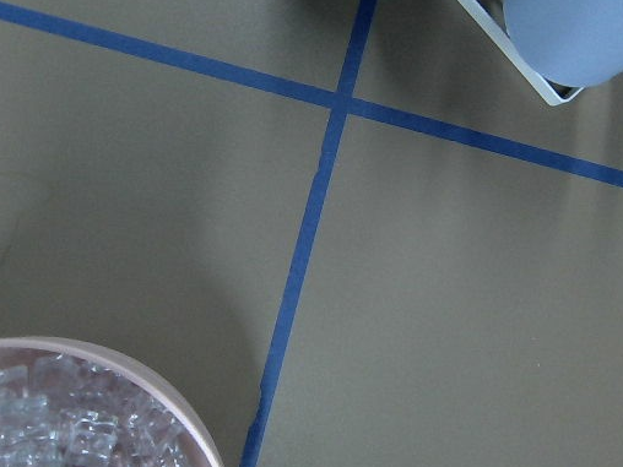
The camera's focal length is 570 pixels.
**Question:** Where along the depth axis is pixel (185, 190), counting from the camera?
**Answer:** I'd estimate 34 cm.

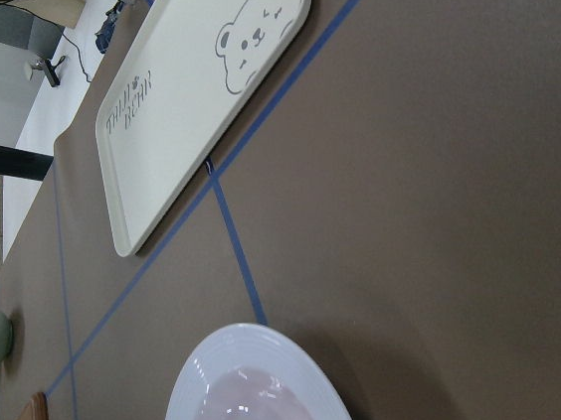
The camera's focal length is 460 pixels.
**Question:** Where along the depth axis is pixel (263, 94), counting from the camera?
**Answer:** I'd estimate 40 cm.

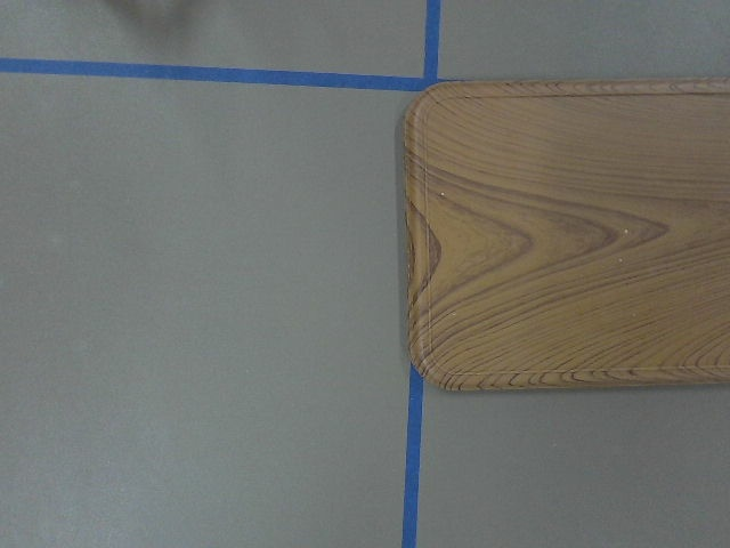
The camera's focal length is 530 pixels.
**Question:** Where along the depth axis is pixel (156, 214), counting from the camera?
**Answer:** I'd estimate 38 cm.

